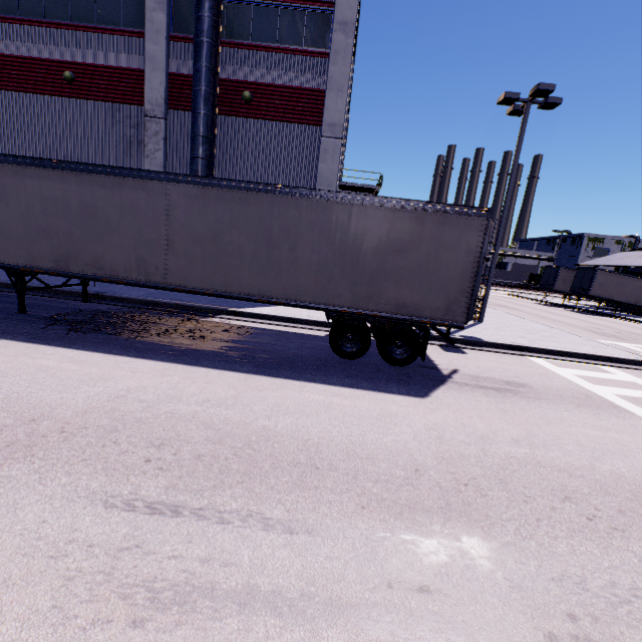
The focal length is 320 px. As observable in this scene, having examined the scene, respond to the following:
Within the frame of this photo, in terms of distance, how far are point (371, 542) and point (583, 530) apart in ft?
7.78

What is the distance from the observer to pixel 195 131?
12.9 metres

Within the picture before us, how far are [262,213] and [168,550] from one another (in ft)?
22.2

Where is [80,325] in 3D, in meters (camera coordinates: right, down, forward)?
(-6.30, 0.12, 8.41)

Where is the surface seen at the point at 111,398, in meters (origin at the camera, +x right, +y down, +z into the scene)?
(-3.21, 1.19, 4.93)

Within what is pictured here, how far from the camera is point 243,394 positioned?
559 cm

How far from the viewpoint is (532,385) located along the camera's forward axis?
7.94 m

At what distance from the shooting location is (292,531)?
2969 mm

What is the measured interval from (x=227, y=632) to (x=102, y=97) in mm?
19708

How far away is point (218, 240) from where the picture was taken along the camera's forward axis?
792 centimetres

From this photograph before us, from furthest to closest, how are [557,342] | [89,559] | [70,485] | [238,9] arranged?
1. [238,9]
2. [557,342]
3. [70,485]
4. [89,559]

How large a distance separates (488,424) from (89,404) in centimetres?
636

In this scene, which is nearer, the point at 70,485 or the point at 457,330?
the point at 70,485

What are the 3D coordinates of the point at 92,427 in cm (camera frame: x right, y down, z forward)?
(-295, 138, 415)

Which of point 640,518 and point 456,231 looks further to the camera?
point 456,231

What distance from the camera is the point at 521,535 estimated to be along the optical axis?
128 inches

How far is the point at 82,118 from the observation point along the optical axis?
1475 centimetres

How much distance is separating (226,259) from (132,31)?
45.6 ft

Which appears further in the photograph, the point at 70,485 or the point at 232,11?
the point at 232,11

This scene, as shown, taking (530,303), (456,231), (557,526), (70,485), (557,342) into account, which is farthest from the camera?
(530,303)

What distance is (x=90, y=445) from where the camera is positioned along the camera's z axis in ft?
12.5

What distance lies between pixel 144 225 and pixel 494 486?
8.84m

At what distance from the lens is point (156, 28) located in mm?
13742
